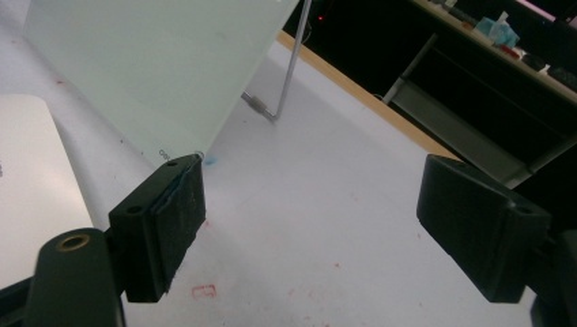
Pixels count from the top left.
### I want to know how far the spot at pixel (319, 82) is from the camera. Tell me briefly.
The spot at pixel (319, 82) is at a depth of 42.4cm.

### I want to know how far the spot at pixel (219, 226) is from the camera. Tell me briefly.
The spot at pixel (219, 226) is at a depth of 20.7cm.

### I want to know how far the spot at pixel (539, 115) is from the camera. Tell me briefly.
The spot at pixel (539, 115) is at a depth of 128.4cm.

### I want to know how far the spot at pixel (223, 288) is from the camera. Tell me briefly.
The spot at pixel (223, 288) is at a depth of 18.0cm.

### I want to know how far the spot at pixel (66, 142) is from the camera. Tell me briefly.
The spot at pixel (66, 142) is at a depth of 20.5cm.

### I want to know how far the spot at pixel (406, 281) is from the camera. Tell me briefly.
The spot at pixel (406, 281) is at a depth of 24.0cm.

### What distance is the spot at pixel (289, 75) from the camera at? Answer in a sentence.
From the look of it, the spot at pixel (289, 75) is 27.1cm from the camera.

